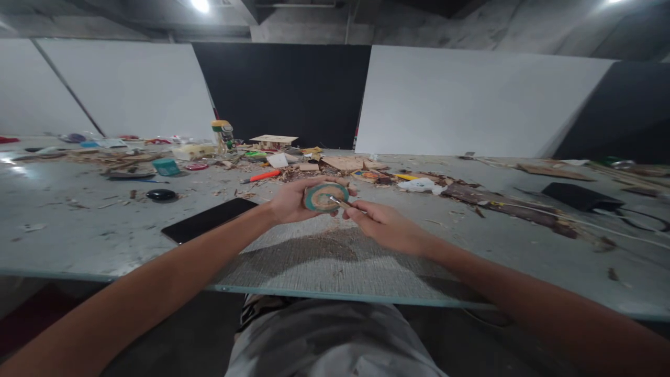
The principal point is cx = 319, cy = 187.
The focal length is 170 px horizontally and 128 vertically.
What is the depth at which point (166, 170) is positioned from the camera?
553 millimetres

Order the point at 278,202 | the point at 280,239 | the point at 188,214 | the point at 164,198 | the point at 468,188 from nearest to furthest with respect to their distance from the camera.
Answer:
the point at 278,202
the point at 280,239
the point at 188,214
the point at 164,198
the point at 468,188

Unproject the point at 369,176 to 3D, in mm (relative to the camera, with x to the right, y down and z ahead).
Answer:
(172, -49, 566)

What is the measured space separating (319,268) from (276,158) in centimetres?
56.6

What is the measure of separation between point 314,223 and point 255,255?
0.131 m

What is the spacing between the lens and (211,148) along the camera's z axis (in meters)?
0.791

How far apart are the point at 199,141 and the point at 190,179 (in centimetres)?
76.8

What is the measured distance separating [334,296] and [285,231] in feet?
0.503

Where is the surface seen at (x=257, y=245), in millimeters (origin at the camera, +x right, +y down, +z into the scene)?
(-107, 133, 283)

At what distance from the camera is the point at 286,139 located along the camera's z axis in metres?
0.913

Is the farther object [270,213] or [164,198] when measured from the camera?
[164,198]

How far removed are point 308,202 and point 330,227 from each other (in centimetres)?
11.0

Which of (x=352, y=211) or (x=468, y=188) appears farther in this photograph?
(x=468, y=188)

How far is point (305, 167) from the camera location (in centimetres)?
65.5

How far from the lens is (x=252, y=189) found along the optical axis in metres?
0.485

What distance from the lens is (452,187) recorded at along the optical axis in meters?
0.514

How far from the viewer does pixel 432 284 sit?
0.746 ft

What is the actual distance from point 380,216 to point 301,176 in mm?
411

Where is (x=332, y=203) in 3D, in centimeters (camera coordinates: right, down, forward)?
(2.2, 3.6, 27.5)

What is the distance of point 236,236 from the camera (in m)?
0.225

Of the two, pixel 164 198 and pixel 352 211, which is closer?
pixel 352 211

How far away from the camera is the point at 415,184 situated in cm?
51.8

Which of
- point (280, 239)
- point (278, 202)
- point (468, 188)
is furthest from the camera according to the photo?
point (468, 188)
